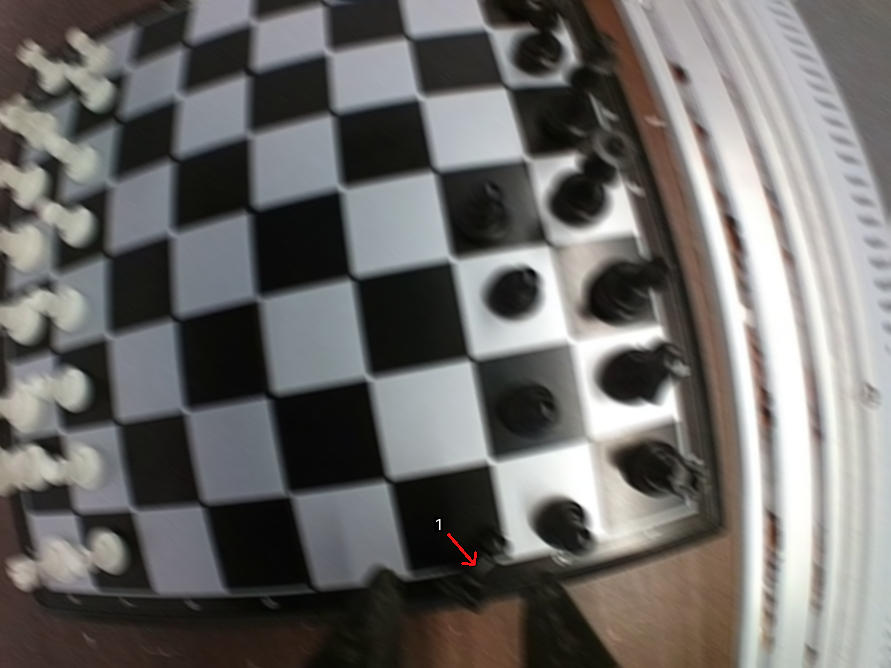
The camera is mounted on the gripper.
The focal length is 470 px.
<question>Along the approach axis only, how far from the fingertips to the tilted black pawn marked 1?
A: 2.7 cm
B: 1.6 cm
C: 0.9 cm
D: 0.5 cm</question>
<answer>A</answer>
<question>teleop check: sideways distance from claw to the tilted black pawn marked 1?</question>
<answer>Right 0.3 cm</answer>
